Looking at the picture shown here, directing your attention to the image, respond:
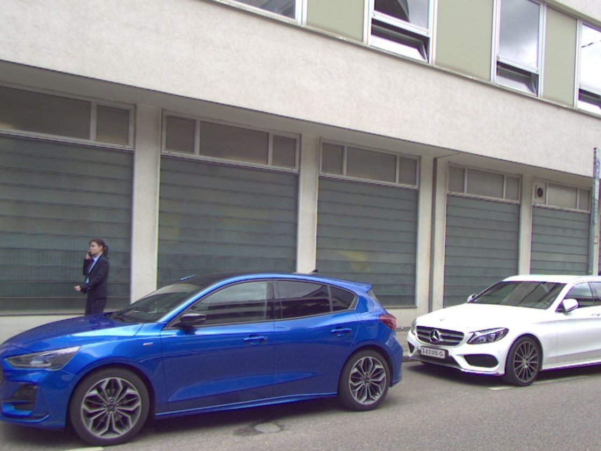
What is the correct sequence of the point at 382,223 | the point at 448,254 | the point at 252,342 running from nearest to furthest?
the point at 252,342 < the point at 382,223 < the point at 448,254

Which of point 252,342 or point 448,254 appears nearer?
point 252,342

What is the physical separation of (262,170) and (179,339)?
617cm

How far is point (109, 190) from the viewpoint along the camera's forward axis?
8.76 m

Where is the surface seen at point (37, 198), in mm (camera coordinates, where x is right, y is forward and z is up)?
(-4106, 8033, 410)

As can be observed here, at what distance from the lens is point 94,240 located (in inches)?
300

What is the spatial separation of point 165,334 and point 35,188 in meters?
4.78

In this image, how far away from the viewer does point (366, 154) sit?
1264cm

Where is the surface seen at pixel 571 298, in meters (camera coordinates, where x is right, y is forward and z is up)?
(3.90, 7.91, -1.02)

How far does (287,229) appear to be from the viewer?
1067cm

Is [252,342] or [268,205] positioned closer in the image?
[252,342]

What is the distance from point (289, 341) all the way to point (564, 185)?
13.5 meters

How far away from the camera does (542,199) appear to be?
15568 millimetres

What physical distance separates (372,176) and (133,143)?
5408 mm

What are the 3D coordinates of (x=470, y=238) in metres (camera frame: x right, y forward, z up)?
(4.30, 13.80, -0.35)

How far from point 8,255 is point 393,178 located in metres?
8.10

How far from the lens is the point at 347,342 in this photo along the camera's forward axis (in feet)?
18.2

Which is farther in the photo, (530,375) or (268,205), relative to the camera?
(268,205)

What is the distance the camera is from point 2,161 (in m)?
7.82

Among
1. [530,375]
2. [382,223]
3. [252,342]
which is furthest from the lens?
[382,223]

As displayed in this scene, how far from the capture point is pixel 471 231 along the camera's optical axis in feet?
45.1

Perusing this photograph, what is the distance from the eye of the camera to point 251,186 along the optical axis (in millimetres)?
10247

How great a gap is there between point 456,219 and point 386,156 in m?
2.48
